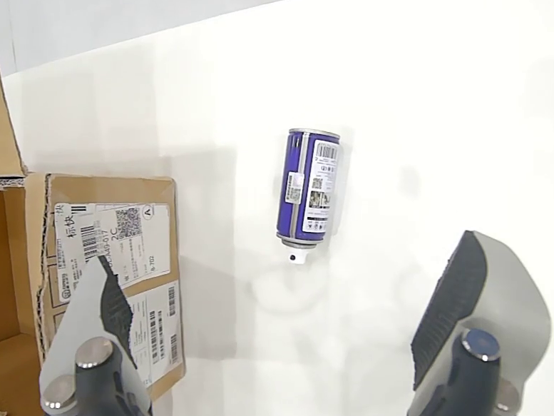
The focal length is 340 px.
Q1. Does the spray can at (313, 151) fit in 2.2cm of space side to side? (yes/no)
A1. no

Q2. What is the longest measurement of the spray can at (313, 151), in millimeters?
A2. around 118mm

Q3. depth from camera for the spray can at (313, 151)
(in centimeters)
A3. That's 27.9cm.

